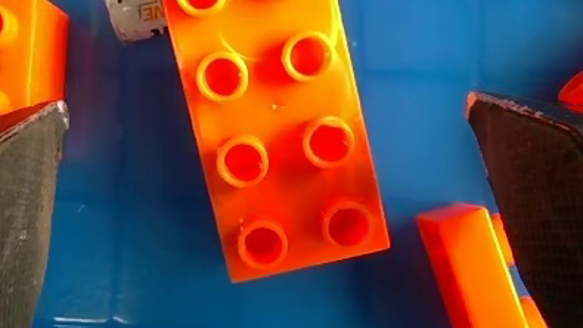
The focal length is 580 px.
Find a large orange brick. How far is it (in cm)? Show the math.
Pixel: (276, 98)
Opposite edges: (191, 121), (356, 83)
Span in pixels = √((356 − 191)² + (121 − 83)²) = 169 px
True span ≈ 2.9 cm
Depth = focal length × true span ÷ span in pixels = 580 × 2.9 ÷ 169 = 10.0 cm
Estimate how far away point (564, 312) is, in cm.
7.6
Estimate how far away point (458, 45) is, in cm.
11.9
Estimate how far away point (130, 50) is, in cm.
12.3
